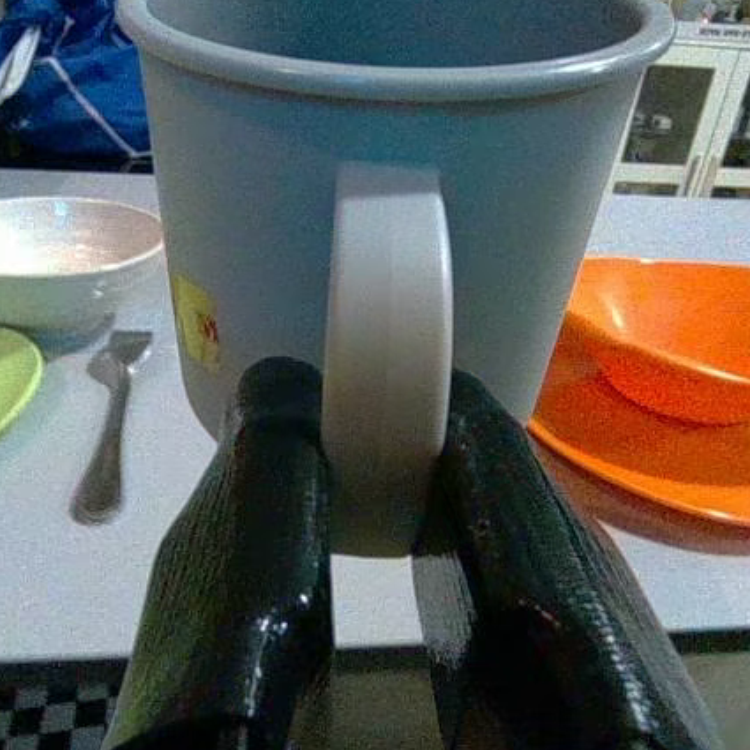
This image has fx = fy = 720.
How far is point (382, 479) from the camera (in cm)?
7.4
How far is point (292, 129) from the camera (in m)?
0.085
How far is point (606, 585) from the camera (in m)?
0.060
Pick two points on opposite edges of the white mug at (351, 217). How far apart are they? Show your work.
Real size: about 6.9 cm
Opposite edges: (154, 144), (565, 298)
Size in pixels = sqrt((565 - 154)^2 + (298 - 144)^2) = 439 px
